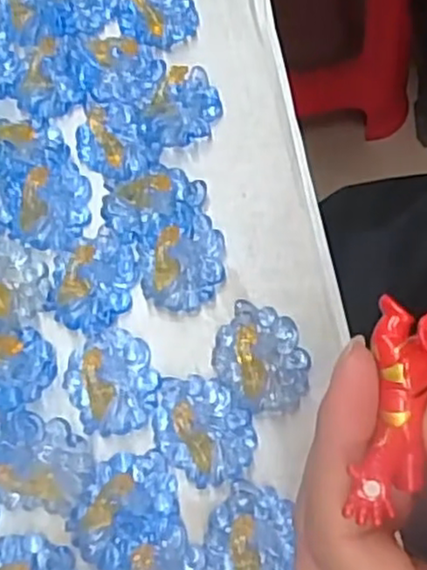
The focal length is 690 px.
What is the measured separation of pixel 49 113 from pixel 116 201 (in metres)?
0.054

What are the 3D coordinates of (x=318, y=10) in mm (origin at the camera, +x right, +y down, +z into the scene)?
(127, -333, 834)

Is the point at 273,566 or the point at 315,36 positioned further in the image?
the point at 315,36

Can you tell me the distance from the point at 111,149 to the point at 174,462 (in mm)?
118

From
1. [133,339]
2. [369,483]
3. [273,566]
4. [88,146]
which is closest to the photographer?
[369,483]

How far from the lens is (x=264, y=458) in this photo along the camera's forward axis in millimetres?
228

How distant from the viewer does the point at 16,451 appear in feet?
0.737

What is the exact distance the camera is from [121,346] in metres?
0.242

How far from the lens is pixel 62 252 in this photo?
0.828 feet

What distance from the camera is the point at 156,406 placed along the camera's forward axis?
0.234 m

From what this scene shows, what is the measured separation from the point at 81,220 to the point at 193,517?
114 millimetres

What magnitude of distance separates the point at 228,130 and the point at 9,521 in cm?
16.0

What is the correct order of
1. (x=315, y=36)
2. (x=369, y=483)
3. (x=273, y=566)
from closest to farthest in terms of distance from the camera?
1. (x=369, y=483)
2. (x=273, y=566)
3. (x=315, y=36)

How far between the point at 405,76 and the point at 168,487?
2.821 feet

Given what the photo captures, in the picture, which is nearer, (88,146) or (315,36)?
(88,146)

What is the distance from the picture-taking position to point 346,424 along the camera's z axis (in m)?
0.145

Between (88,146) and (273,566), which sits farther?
(88,146)

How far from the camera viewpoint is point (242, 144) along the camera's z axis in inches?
10.43

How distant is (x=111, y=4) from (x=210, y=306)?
140mm

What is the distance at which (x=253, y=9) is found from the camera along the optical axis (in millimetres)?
288

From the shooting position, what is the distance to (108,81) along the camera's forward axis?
276 millimetres

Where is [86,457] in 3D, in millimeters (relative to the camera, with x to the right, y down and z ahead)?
(-41, 56, 225)

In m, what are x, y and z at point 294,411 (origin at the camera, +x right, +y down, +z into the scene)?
(0.027, 0.042, 0.232)
